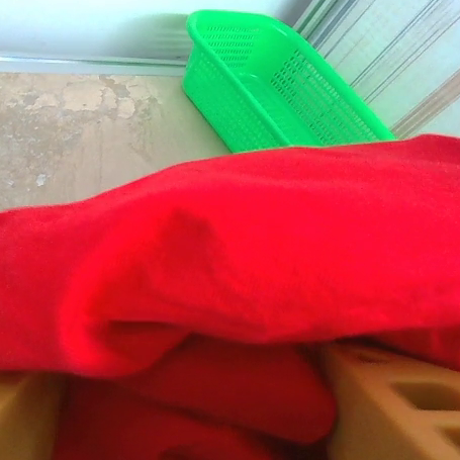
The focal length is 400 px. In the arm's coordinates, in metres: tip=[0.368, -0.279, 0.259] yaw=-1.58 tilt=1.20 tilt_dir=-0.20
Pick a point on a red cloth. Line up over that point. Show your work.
Red cloth: pixel (180, 280)
Going straight down, the gripper lands at: (185, 358)
Error right in the image ≈ -0.018 m
Error up in the image ≈ -0.001 m
Image right, in the arm's axes = (cos(yaw), sin(yaw)) = (cos(-1.58), sin(-1.58)) = (-0.009, -1.000)
Image up, in the arm's axes = (-sin(yaw), cos(yaw)) = (1.000, -0.009)
Move = error right × image right + error up × image up = -0.018 × (-0.009, -1.000) + (-0.001) × (1.000, -0.009) = (-0.001, 0.018) m
New position = tip + move = (0.368, -0.279) + (-0.001, 0.018) = (0.367, -0.261) m
Length of the move = √((-0.001)² + 0.018²) = 0.018 m
Lined up before moving (within 0.02 m)? 0.018 < 0.02, so yes
